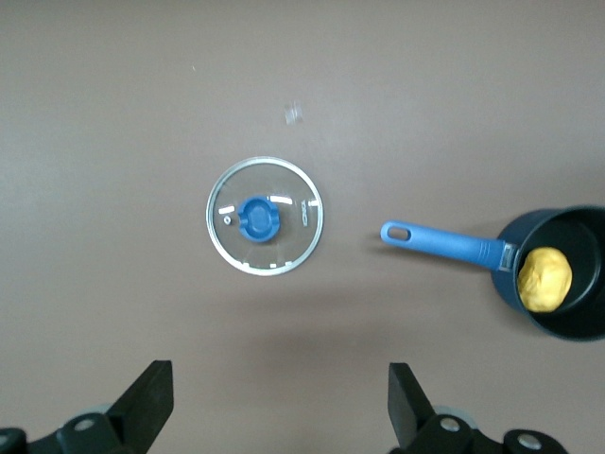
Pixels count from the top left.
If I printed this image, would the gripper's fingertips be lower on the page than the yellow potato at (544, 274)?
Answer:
yes
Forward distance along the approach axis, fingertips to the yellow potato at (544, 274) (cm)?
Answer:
29.3 cm
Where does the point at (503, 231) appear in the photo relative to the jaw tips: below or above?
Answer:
above
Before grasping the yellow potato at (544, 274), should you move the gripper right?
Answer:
yes
